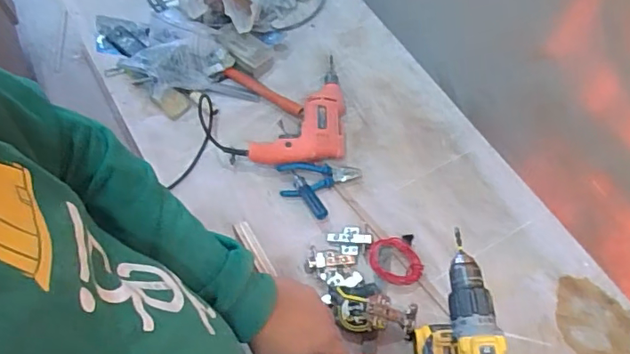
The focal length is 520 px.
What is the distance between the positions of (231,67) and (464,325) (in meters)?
0.707

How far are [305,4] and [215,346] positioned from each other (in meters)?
0.993

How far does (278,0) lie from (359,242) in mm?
606

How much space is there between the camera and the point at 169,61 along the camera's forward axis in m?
1.062

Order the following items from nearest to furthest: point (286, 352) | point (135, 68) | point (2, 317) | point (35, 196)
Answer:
point (2, 317) < point (35, 196) < point (286, 352) < point (135, 68)

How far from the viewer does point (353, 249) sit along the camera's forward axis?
3.004ft

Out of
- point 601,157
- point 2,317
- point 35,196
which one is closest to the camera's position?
point 2,317

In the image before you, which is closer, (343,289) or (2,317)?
(2,317)

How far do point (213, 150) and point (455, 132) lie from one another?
476 millimetres

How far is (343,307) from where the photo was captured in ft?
2.720

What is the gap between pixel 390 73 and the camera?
43.46 inches

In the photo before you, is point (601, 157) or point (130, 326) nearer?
point (130, 326)

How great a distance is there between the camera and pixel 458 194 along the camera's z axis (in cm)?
97.1

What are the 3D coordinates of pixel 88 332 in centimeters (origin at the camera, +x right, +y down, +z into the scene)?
(-11.3, 7.8, 26.0)

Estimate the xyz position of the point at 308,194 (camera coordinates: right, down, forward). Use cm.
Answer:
(-1.2, 3.2, 96.0)

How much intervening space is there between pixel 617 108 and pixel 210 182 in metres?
0.731

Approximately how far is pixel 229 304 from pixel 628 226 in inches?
31.77

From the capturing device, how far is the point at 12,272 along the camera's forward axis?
22.3cm

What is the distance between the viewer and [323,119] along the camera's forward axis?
99.1 centimetres

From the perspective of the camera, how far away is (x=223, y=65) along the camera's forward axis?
1079 mm

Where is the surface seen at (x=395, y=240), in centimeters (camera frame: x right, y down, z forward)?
(14.1, 11.1, 90.9)

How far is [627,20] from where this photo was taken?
79.4cm
